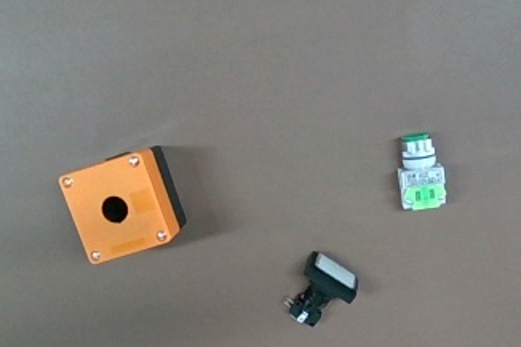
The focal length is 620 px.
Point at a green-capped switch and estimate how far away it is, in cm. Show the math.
Location: (422, 175)
Opposite edges: (421, 133), (421, 210)
Span in pixels = 210 - 133 = 77 px
Physical span ≈ 6.5 cm
Depth = focal length · physical span / span in pixels = 620 · 6.5 / 77 = 52.3 cm
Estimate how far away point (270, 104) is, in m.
0.541
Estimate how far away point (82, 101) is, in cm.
54.0
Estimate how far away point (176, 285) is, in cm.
57.2
